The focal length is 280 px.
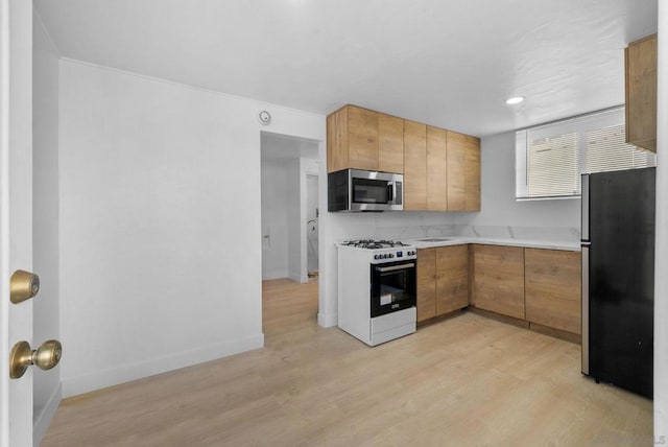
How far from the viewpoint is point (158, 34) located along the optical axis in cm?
180

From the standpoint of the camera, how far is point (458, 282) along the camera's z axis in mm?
3566

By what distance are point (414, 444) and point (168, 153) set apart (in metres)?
2.71

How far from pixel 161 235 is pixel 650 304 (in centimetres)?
359

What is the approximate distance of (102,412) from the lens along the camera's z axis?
1.88 metres

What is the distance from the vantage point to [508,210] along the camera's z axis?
3.96 meters

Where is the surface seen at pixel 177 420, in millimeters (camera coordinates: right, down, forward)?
(-990, 1249, 1807)

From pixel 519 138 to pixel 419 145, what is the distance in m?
1.45

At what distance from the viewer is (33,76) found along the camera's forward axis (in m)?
1.67

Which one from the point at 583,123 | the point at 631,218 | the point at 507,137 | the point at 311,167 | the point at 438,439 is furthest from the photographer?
the point at 311,167

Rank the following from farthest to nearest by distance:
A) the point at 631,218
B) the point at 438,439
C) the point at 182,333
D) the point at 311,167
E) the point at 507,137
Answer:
the point at 311,167, the point at 507,137, the point at 182,333, the point at 631,218, the point at 438,439

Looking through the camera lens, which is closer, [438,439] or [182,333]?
[438,439]

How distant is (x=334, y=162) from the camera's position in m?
3.12

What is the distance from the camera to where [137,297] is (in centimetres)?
228

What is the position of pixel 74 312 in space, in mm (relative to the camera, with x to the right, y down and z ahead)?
(-1883, 648, 2066)

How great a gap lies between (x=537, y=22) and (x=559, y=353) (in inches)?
107

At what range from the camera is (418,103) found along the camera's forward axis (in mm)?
2945

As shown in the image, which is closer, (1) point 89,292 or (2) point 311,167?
(1) point 89,292

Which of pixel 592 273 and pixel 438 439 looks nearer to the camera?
pixel 438 439

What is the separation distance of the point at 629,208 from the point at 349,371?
7.76 ft

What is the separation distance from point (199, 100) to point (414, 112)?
2.20 metres

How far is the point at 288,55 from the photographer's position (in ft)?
6.72

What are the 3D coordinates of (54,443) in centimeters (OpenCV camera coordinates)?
(-160, 126, 163)
